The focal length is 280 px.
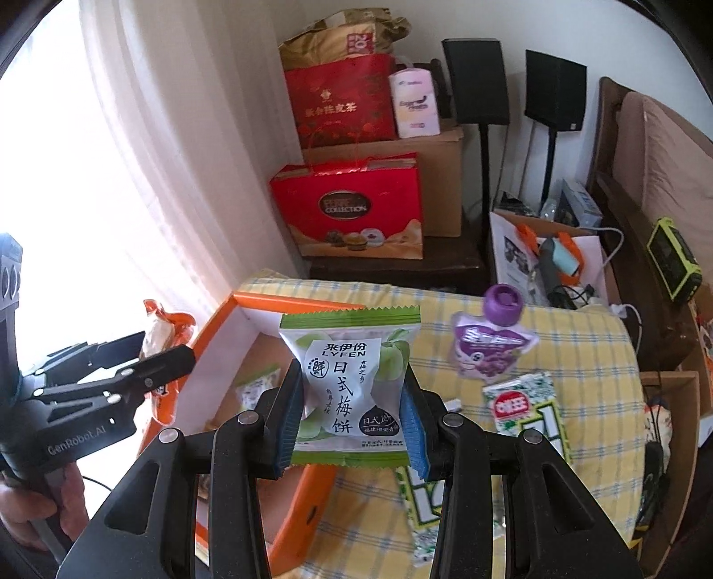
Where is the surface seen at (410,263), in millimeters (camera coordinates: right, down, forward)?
(141, -75, 632)

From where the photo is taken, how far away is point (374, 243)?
0.628 meters

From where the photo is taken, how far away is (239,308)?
1.025ft

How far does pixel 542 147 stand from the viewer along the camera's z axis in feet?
2.083

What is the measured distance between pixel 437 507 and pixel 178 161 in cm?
49.8

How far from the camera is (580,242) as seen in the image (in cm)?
50.9

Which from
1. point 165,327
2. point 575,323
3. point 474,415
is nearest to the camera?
point 165,327

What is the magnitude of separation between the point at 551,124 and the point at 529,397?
2.342ft

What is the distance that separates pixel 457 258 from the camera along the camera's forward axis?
0.610 meters

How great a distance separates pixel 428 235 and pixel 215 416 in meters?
0.613

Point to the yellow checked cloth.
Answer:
(593, 356)

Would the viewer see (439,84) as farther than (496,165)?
No

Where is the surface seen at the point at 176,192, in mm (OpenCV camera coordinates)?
(-236, -141, 299)

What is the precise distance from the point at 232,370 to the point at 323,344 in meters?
0.247

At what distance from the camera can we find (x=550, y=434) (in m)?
0.175

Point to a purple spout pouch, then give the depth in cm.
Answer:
[490,348], 20.9 cm

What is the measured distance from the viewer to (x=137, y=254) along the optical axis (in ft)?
1.012

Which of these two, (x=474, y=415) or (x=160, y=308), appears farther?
(x=474, y=415)

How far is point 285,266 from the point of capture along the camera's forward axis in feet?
1.900
